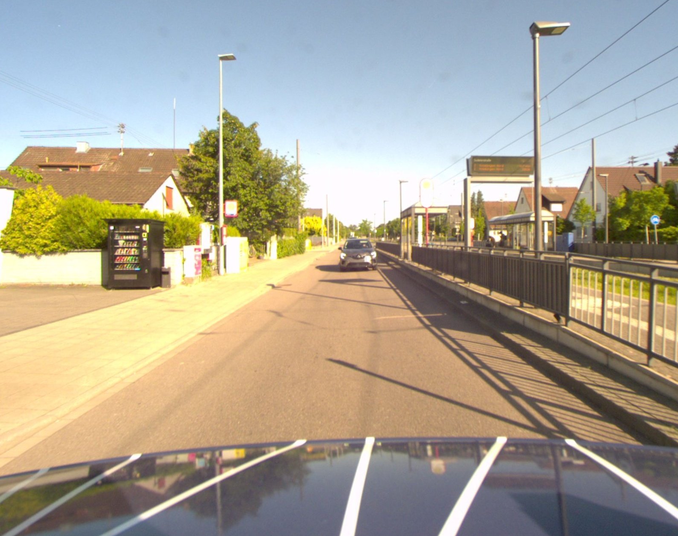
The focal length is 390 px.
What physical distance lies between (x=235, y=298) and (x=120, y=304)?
282 centimetres

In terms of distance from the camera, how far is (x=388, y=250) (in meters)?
29.6

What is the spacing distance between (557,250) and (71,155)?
43.3m

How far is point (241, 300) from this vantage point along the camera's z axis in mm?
11316

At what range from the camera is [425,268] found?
47.8 feet

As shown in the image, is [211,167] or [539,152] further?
[211,167]

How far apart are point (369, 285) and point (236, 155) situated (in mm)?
15274

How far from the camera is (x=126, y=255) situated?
1854 cm

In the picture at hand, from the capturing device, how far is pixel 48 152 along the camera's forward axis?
3884cm

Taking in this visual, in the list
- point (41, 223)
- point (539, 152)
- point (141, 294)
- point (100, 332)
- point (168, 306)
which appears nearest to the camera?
point (539, 152)

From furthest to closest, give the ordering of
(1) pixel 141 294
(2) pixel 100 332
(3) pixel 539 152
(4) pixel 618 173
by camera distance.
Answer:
1. (4) pixel 618 173
2. (1) pixel 141 294
3. (2) pixel 100 332
4. (3) pixel 539 152

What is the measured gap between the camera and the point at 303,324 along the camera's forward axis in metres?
8.19

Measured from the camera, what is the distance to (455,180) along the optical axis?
1411 inches

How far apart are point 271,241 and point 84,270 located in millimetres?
14931

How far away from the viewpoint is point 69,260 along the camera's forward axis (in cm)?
1234

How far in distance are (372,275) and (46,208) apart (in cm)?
1174

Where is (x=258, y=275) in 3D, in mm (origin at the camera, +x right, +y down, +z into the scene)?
(-3374, 274, 17192)

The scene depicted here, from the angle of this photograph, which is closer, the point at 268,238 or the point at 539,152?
the point at 539,152

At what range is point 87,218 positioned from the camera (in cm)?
1231

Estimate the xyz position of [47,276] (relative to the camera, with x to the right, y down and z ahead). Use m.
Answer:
(-8.57, 0.23, 12.38)

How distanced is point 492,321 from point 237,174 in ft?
60.9

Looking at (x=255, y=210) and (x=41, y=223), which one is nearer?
(x=41, y=223)

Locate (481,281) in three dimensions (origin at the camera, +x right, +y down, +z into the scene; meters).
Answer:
(3.07, 0.28, 8.11)
